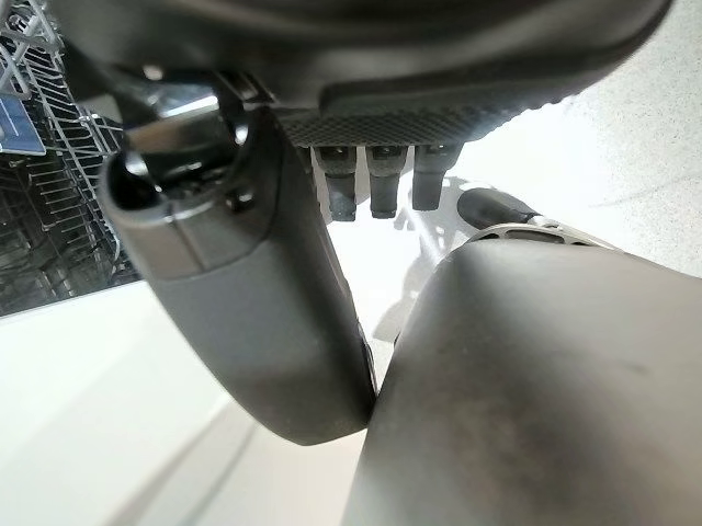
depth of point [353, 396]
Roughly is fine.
The picture puts point [353, 396] at a depth of 3 inches.
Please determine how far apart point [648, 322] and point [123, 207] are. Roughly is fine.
Taking depth into account, point [648, 322] and point [123, 207] are 4 inches apart.
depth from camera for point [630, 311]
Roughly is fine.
Seen from the camera, point [630, 311] lies at a depth of 3 inches.
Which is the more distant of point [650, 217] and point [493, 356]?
Between point [650, 217] and point [493, 356], the more distant from the lens is point [650, 217].
